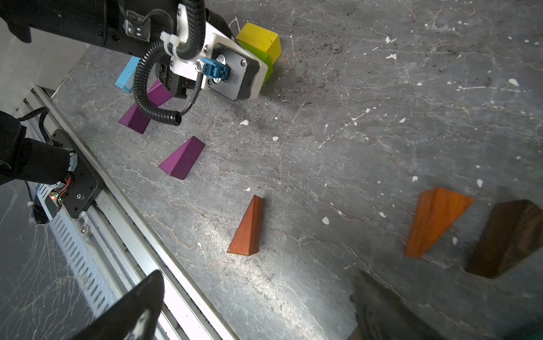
forward distance from fingertips along the gripper's axis to the orange block at (442, 206) ... 67 mm
side shift to align with the orange block at (442, 206) ... right by 148 mm
